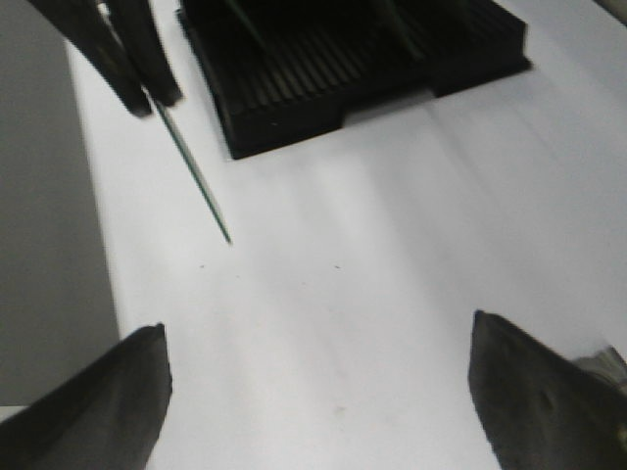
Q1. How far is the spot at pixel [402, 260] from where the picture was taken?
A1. 32.4 cm

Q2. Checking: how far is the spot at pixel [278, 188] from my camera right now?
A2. 36.1 cm

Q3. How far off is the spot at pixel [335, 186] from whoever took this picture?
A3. 36.0 cm

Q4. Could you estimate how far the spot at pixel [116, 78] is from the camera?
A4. 14.1 cm

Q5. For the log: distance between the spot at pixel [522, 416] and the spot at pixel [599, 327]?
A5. 24.6 cm

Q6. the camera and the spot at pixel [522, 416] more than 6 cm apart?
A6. Yes

